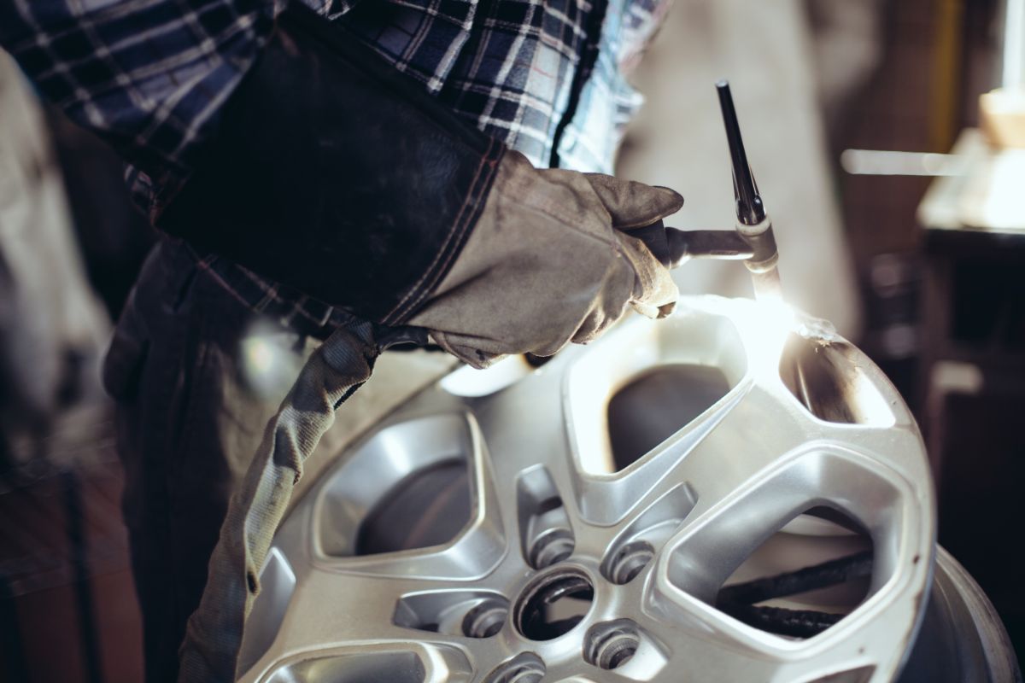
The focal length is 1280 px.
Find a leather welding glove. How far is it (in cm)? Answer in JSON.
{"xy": [411, 208], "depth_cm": 86.4}
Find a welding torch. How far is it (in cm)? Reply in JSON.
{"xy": [727, 241], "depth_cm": 92.9}
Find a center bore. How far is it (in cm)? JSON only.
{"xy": [553, 604], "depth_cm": 100.8}
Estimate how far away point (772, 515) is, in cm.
89.4
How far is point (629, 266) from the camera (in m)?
0.906
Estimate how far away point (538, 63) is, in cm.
101.4
